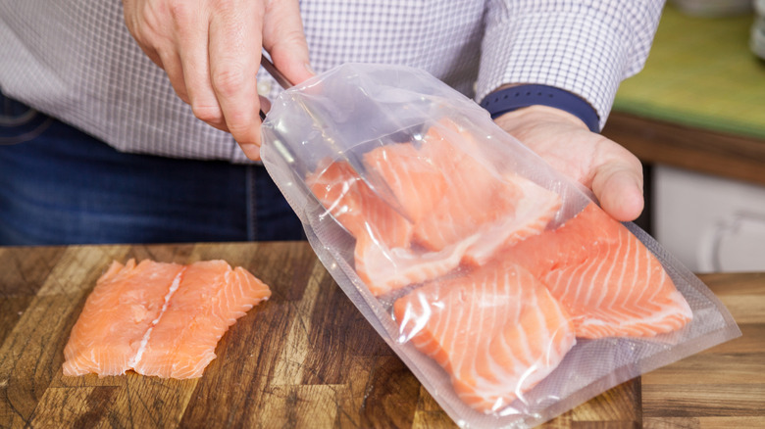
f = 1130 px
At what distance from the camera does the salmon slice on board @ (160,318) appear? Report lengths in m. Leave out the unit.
0.670
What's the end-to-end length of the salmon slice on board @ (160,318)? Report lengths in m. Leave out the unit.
0.125
